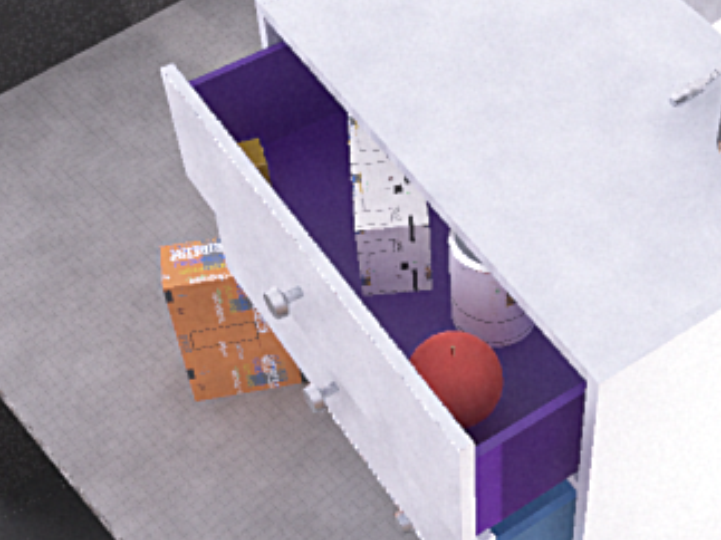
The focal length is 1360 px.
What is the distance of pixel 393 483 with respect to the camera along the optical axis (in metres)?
1.233

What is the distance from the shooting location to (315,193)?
50.78 inches

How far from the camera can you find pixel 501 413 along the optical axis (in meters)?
1.122

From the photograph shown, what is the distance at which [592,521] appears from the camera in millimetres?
1113

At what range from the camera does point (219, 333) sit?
163.7 cm

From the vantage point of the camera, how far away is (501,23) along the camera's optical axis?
1196 millimetres

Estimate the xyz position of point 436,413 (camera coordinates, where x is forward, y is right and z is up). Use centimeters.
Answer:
(96.6, 5.4, -10.1)

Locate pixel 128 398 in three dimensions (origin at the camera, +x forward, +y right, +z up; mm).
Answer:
(1749, -284, -157)

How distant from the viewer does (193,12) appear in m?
2.204

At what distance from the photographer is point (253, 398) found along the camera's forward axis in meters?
1.734

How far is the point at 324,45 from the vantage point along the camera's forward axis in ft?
3.911
